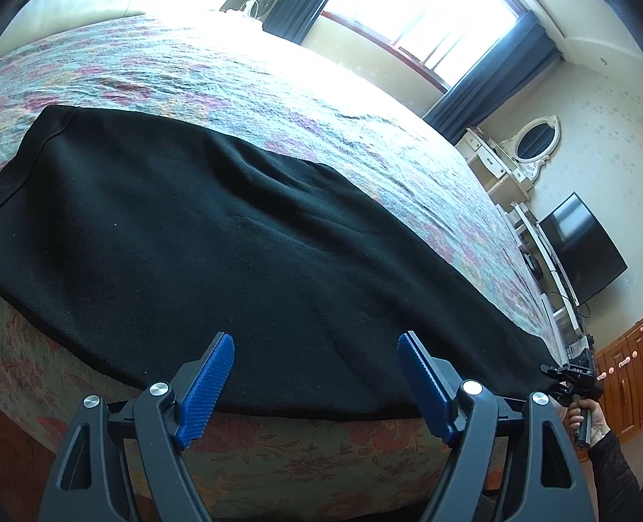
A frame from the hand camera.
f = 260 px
700 millimetres — is the floral cover seen at (272, 89) closer than that to the camera? (yes/no)
Yes
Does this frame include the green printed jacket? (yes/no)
No
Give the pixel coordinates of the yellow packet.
Yellow packet not found
